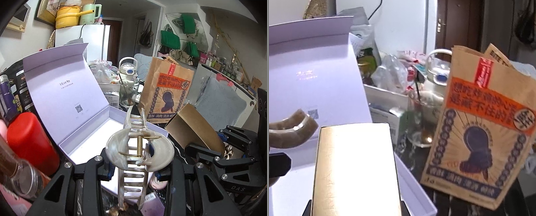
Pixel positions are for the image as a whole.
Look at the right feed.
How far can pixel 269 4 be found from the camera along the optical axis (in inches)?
22.14

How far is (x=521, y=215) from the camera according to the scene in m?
0.30

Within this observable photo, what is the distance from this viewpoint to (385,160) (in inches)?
4.19

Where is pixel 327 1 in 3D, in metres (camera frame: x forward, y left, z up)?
(1.003, 0.379, 0.633)

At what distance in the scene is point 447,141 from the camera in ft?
1.00

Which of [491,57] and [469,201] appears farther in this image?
[469,201]

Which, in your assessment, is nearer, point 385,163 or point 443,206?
point 385,163

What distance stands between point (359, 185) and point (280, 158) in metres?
0.08

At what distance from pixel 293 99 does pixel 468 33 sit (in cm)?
380.2

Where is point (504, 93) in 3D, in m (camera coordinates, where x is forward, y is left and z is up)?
(0.250, -0.138, 0.025)

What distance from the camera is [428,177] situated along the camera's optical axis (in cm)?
33.6

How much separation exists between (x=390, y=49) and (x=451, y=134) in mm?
809

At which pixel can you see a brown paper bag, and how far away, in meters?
(483, 137), 0.283 meters

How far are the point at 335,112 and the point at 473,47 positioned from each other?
3782 mm

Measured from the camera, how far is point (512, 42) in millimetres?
2590

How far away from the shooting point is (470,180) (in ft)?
1.02

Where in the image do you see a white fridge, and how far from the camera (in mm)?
(394, 15), 952 mm

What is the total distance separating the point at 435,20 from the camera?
0.96 metres

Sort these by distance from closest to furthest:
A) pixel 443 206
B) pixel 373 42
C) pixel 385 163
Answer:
pixel 385 163, pixel 443 206, pixel 373 42
